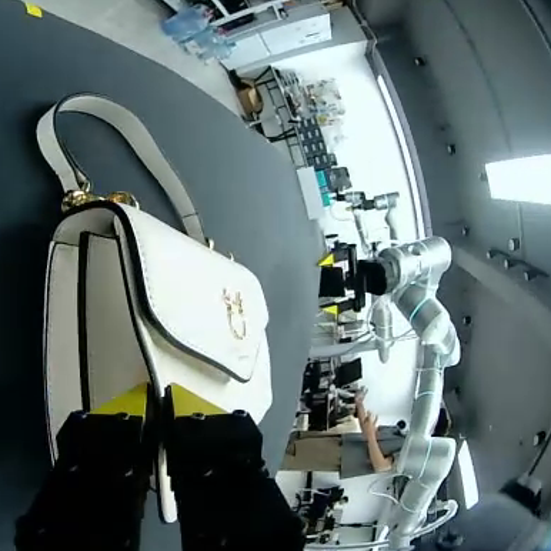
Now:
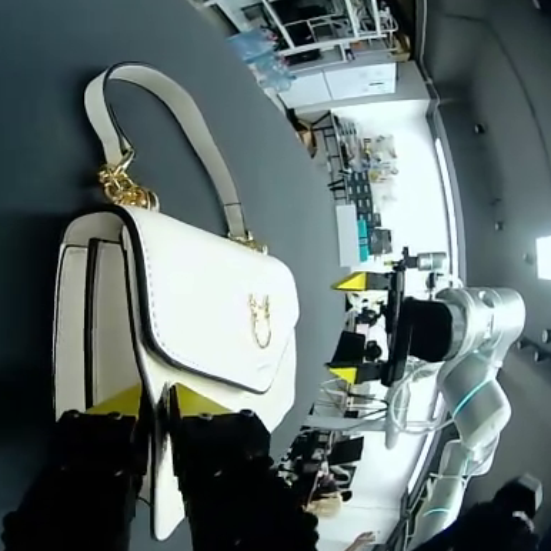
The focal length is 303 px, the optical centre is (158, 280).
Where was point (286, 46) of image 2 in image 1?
[220, 15]
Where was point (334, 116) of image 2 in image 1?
[275, 69]
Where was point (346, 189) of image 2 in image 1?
[297, 136]
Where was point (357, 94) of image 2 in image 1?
[295, 46]
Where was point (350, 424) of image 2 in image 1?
[346, 348]
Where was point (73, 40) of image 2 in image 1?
[207, 192]
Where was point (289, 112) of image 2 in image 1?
[231, 74]
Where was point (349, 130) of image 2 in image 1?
[291, 80]
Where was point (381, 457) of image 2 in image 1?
[379, 372]
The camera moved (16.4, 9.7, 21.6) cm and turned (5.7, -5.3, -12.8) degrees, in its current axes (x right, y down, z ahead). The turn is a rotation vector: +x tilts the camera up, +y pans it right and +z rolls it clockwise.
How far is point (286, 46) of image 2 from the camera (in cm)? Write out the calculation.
In image 1: (220, 15)
Lens distortion: too large to triangulate
Depth: about 276.8 cm
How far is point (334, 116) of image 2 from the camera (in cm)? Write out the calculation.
In image 1: (275, 69)
Lens distortion: too large to triangulate
Depth: about 410.5 cm
